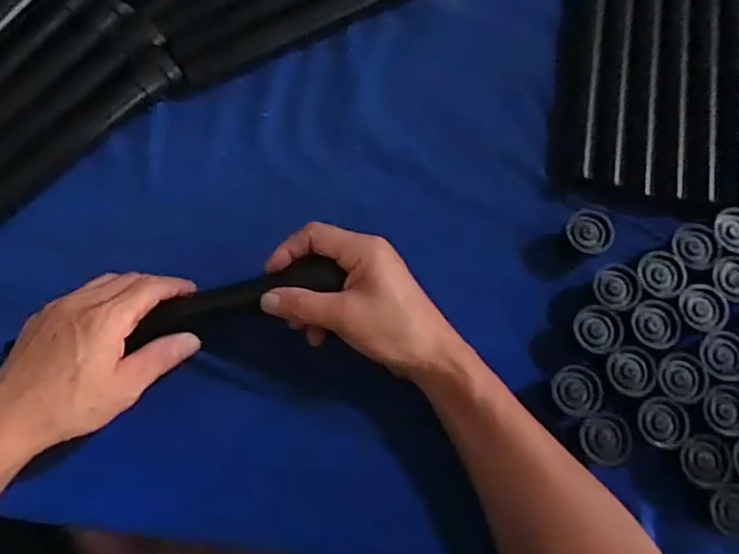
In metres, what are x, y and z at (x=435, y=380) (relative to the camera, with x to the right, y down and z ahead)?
(0.043, 0.068, 0.389)

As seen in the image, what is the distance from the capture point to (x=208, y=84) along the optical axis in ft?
1.627

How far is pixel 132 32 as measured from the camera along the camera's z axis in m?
0.491

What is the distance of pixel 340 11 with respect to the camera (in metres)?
0.518

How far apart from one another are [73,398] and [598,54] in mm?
477

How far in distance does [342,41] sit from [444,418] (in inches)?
13.19

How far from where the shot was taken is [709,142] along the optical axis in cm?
48.1

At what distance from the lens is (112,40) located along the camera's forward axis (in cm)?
48.8

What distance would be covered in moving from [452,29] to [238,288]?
0.309m

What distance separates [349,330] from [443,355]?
0.207ft

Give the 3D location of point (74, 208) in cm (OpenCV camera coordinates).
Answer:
(-24.4, -5.6, 48.1)

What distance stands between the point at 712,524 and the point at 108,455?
45.5 cm

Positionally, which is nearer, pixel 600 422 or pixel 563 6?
pixel 600 422

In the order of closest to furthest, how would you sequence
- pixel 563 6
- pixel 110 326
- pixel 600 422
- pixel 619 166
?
1. pixel 110 326
2. pixel 600 422
3. pixel 619 166
4. pixel 563 6

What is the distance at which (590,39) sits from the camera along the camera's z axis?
510 mm

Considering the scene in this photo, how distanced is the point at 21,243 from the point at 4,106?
111 millimetres

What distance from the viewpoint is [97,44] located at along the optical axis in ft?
1.596

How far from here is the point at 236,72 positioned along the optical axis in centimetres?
50.2

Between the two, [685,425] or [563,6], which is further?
[563,6]

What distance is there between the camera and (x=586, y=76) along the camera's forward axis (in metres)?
0.500

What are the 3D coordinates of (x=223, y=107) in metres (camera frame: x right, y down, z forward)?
(-0.125, -0.145, 0.502)

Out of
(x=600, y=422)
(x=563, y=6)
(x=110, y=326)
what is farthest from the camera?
(x=563, y=6)

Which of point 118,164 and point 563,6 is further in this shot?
point 563,6
